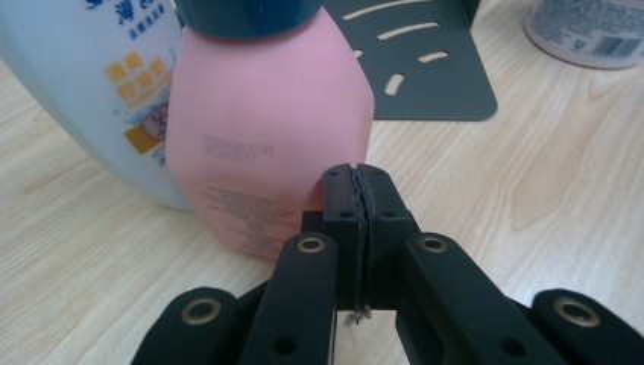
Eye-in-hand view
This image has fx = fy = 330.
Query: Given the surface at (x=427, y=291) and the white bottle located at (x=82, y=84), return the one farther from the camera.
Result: The white bottle located at (x=82, y=84).
